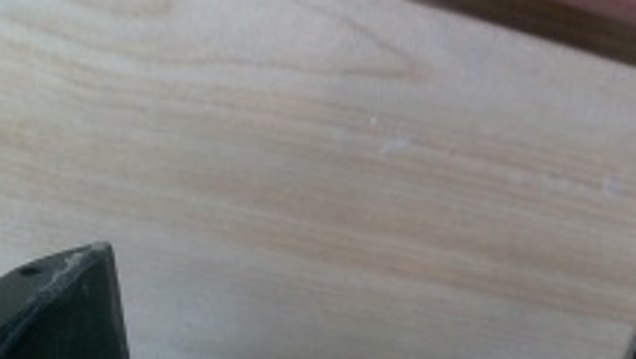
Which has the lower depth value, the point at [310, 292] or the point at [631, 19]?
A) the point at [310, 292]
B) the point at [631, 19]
B
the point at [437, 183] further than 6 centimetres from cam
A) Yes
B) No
A
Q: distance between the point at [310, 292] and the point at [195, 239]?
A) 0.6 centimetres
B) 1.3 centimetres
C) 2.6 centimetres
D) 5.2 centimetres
C
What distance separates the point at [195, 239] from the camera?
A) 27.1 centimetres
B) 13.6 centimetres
B
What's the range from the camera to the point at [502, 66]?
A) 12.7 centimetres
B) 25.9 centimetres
A
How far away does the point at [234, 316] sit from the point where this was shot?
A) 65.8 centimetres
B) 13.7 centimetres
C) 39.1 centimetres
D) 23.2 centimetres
B
